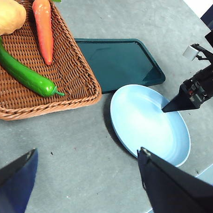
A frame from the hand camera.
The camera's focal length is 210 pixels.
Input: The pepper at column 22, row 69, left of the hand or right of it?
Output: Left
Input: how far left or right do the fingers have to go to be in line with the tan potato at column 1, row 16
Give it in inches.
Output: Left: 6.1 inches
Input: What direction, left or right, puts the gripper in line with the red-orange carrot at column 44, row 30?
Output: Left
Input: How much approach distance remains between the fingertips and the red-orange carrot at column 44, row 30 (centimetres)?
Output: 34.3 centimetres
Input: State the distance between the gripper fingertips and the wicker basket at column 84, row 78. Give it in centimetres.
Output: 27.9 centimetres
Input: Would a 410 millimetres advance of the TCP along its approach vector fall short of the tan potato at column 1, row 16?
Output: No
